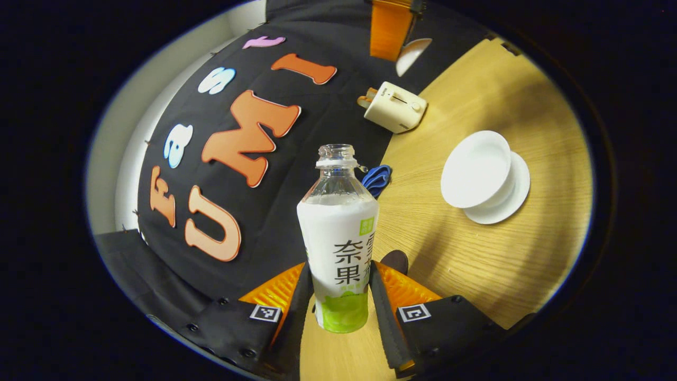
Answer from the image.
Judging from the image, how far is point column 312, row 115 from point column 264, row 73 in centimetres?
33.6 cm
distance camera point column 264, row 73
[centimetres]
48.4 cm
Next: point column 290, row 203 or point column 398, row 112, which is closer to the camera?
point column 398, row 112
Please compute the straight-line distance between point column 232, row 201 and point column 256, row 128. [centimetres]
29.7 cm
Camera-to-point column 259, row 89 range in centimetres?
48.7 cm
please estimate depth for point column 232, row 201
[centimetres]
49.4 cm
